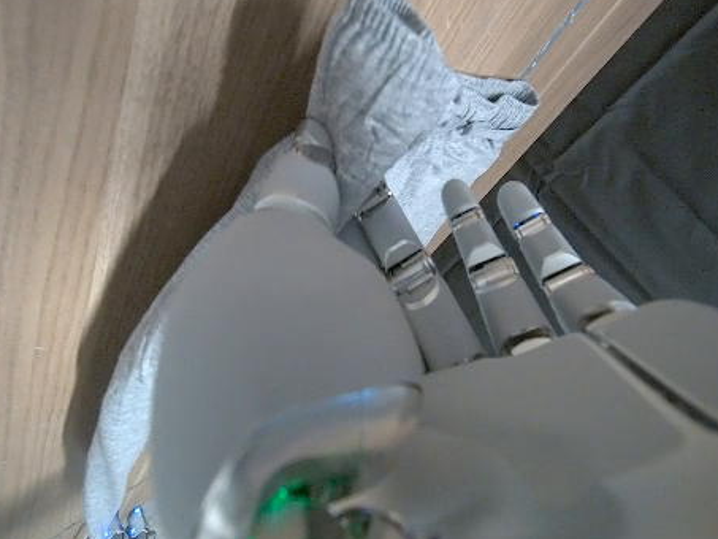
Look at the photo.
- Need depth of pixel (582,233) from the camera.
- approximately 0.570 meters
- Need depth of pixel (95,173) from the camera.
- approximately 0.153 meters
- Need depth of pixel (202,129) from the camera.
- approximately 0.171 meters
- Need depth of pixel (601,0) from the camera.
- approximately 0.360 meters
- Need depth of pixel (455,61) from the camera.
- approximately 0.271 meters
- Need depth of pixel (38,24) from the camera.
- approximately 0.108 meters
